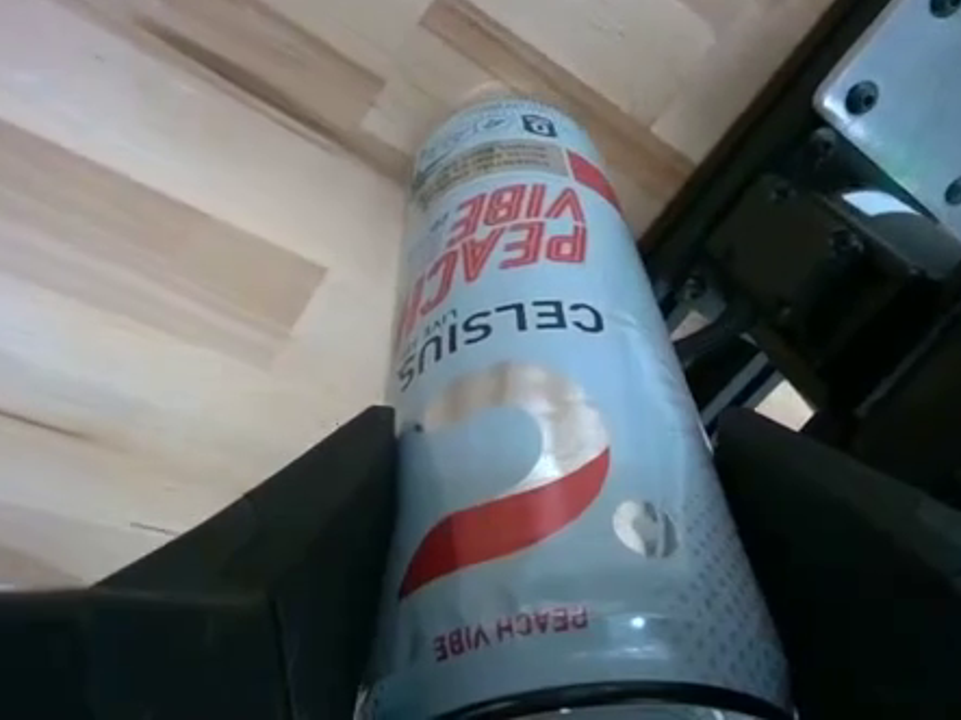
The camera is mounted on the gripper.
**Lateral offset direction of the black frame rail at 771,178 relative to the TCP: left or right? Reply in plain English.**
I'm going with right.

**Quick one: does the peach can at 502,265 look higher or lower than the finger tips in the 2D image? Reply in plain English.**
In the 2D image, the peach can at 502,265 appears higher than the finger tips.

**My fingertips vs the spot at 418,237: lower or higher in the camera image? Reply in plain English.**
The fingertips are lower in the camera image.

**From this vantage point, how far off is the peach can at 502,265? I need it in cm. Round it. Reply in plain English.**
Depth: 12 cm.

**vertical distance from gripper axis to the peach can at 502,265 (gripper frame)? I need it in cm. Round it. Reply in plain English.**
Jog 2 cm up.

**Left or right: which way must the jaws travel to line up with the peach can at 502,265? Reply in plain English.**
From what I can see, left.

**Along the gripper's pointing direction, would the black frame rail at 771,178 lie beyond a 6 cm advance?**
Yep

